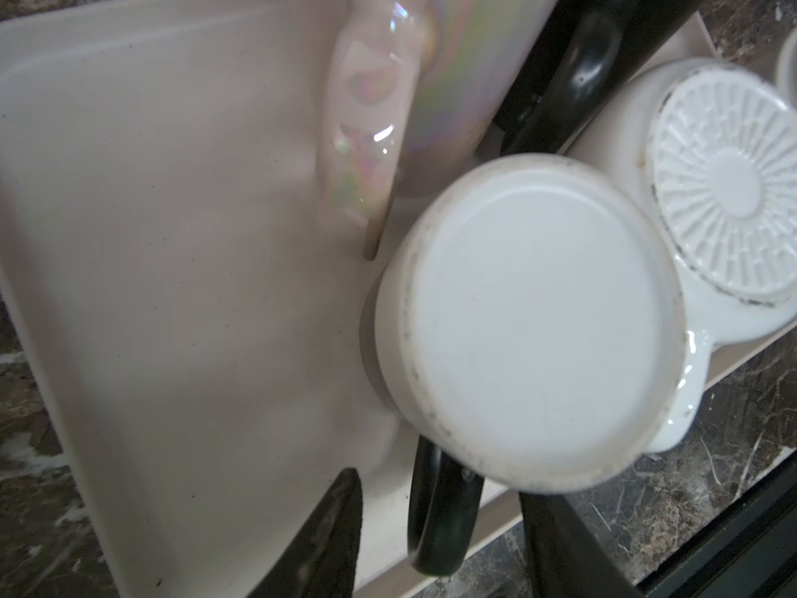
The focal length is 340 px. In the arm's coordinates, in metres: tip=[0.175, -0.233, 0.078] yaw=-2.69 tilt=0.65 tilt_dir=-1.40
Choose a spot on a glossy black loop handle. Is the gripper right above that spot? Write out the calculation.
Glossy black loop handle: at (437, 522)
Going straight down, the gripper lands at: (434, 485)
Offset right in the image ~ 0.001 m
Offset up in the image ~ -0.011 m
Image right, in the arm's axes = (cos(yaw), sin(yaw)) = (cos(-2.69), sin(-2.69)) = (-0.900, -0.436)
Image up, in the arm's axes = (-sin(yaw), cos(yaw)) = (0.436, -0.900)
Move = offset right * image right + offset up * image up = 0.001 * (-0.900, -0.436) + (-0.011) * (0.436, -0.900) = (-0.006, 0.009) m
Target = tip + move = (0.175, -0.233) + (-0.006, 0.009) = (0.169, -0.224) m
Distance to move = sqrt((-0.006)**2 + 0.009**2) = 0.011 m
Lined up (within 0.02 m)? 0.011 < 0.02, so yes
